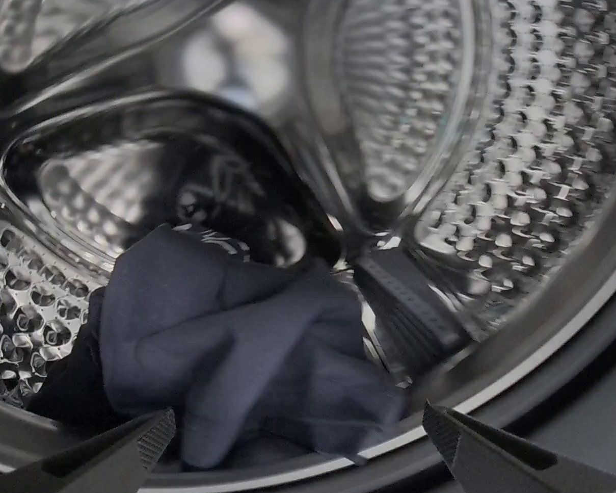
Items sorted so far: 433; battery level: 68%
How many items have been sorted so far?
So far, 433 items have been sorted.
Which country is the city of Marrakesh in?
Morocco
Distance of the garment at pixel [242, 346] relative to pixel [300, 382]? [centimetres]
approx 3.1 centimetres
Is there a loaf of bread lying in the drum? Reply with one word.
No
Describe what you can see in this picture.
The view looks into a shiny metal drum, like that of a washing machine, with a bumpy, perforated surface. A crumpled dark blue piece of fabric lies at the bottom. Two dark gripper jaws reach in from the lower corners.
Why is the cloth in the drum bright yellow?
The cloth isn't yellow; it is a dark navy blue.
